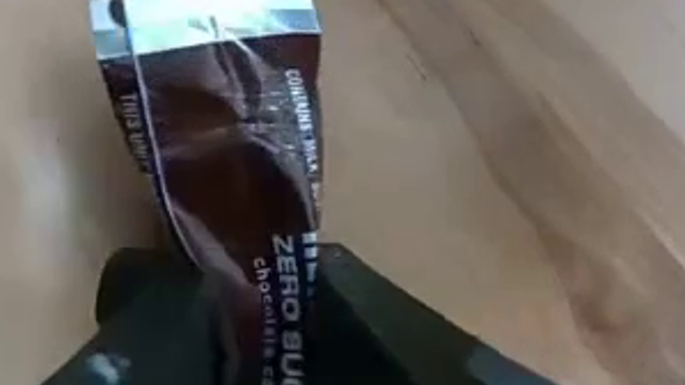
In camera coordinates, the spot at [638, 101] has a depth of 0.12 meters.
In camera coordinates, the dark brown candy at [218, 122] has a depth of 0.09 meters.
In camera coordinates, the spot at [296, 175] has a depth of 0.09 meters.
In camera coordinates, the spot at [459, 225] has a depth of 0.11 meters.
In camera coordinates, the spot at [628, 147] has a depth of 0.12 meters.
